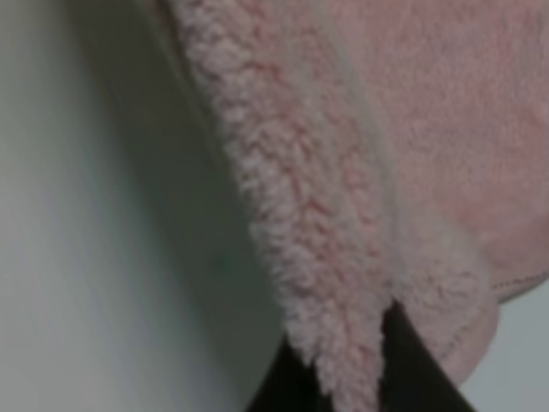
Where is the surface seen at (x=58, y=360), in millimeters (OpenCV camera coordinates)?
(-78, 56, 285)

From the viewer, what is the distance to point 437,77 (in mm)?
282

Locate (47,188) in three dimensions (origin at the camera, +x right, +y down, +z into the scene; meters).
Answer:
(-0.081, -0.007, 0.280)

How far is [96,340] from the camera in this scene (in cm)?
28.7

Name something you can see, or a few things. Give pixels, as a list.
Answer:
- hem [294, 195]

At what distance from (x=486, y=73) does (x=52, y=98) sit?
162mm

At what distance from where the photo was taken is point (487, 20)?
28.9cm

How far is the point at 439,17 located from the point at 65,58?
13.9 cm

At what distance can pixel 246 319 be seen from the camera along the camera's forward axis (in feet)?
0.957

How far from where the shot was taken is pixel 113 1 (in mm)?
272

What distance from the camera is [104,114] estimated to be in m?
0.279

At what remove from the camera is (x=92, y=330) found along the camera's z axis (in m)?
0.286

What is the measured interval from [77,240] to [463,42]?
0.534 feet

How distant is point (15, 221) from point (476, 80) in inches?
7.04

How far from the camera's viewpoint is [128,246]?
0.285 m
